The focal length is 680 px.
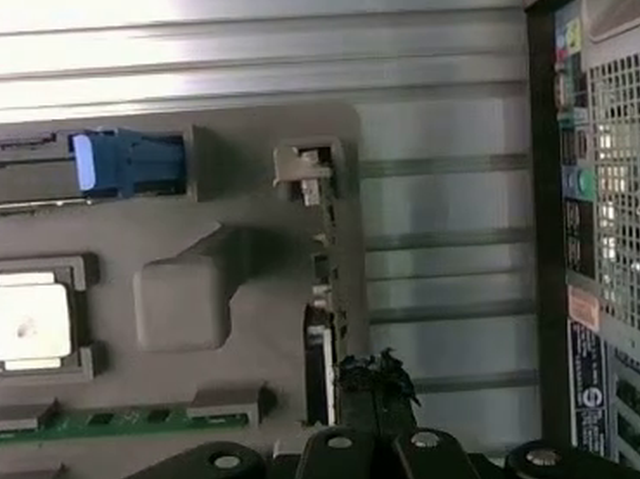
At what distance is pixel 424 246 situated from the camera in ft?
1.213

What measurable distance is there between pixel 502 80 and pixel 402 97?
0.180 ft

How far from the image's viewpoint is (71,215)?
1.187 feet

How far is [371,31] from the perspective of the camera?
1.168 feet

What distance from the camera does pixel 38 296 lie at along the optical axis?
13.87 inches

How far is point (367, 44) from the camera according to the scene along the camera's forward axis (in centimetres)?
35.7

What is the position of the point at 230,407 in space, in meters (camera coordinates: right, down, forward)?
(-0.044, 0.083, 0.351)

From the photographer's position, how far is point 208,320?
0.740 ft

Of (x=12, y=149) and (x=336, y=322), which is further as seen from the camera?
(x=336, y=322)

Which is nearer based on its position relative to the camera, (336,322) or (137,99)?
(336,322)

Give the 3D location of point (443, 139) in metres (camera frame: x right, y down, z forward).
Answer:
(0.067, -0.054, 0.363)

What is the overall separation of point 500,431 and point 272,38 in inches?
9.74

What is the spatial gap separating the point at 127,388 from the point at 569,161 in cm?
25.8

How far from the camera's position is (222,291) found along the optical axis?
22.7 centimetres

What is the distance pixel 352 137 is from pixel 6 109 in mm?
186

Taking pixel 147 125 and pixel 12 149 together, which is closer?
pixel 12 149

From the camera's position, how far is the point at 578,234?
33.2cm

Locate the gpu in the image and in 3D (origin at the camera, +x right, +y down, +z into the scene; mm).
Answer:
(322, 312), at (1, 31, 299)
